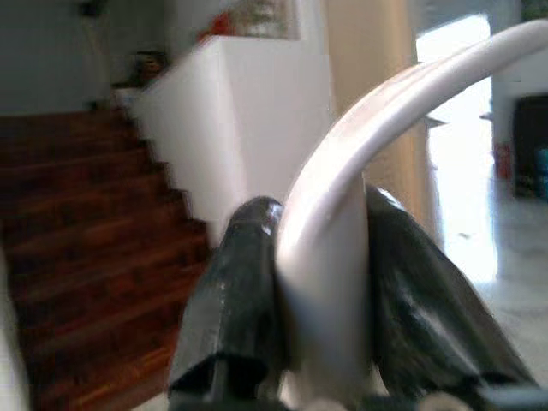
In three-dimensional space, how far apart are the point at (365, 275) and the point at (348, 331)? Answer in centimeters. 1.1 centimeters
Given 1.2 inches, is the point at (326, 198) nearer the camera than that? Nope
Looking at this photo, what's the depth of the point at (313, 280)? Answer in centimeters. 6.3 centimeters
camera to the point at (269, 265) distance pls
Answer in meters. 0.063 meters
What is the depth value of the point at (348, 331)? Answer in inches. 2.6 inches
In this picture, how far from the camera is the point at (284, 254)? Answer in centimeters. 6.3 centimeters
